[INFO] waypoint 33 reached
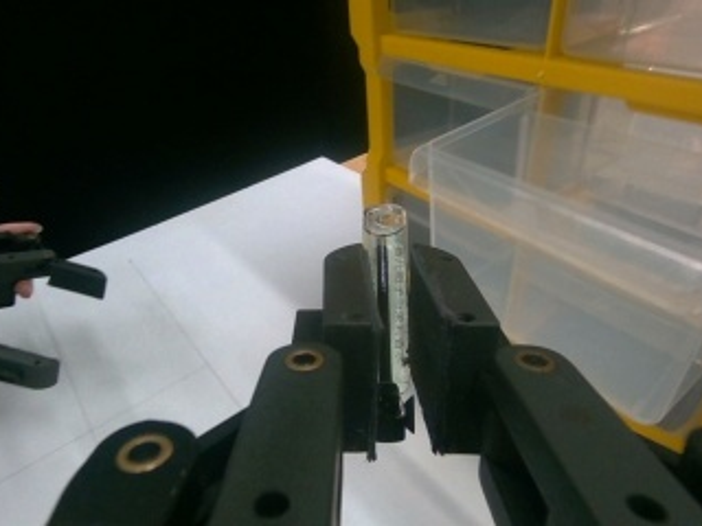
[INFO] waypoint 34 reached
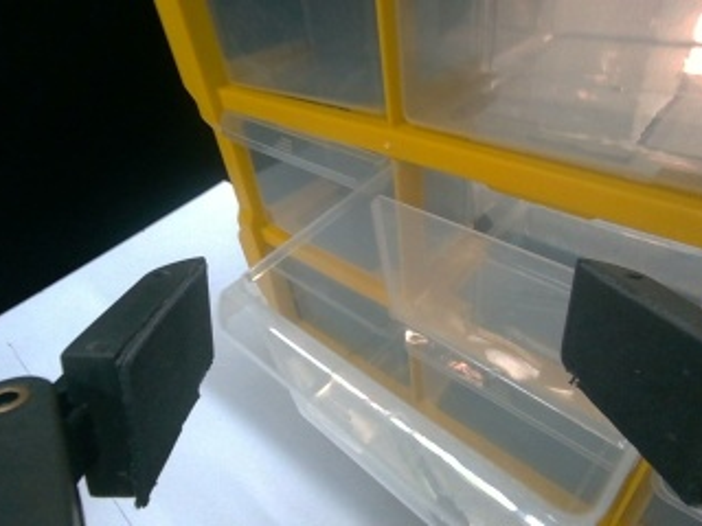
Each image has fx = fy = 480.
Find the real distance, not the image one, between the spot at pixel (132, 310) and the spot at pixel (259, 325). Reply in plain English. I'd say 7.1 centimeters.
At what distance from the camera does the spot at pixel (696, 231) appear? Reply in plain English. Maybe 12.8 centimeters.
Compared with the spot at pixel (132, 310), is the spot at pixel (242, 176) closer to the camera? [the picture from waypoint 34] no
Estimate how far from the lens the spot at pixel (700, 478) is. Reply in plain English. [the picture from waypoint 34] Close to 7.0 centimeters.
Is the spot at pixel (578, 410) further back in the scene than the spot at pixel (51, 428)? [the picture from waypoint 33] no
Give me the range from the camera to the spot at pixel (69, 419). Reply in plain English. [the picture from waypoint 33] It's about 34.4 centimeters away.
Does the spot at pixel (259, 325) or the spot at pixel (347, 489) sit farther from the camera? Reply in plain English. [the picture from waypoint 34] The spot at pixel (347, 489) is further.
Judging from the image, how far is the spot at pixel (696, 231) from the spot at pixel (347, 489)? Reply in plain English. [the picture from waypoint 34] approx 24.6 centimeters
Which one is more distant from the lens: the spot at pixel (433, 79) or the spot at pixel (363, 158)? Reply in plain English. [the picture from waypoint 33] The spot at pixel (363, 158), by depth.
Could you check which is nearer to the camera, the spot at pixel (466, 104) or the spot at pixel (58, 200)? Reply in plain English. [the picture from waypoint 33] The spot at pixel (466, 104), it seems.
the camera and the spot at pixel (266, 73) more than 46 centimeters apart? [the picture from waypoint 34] no
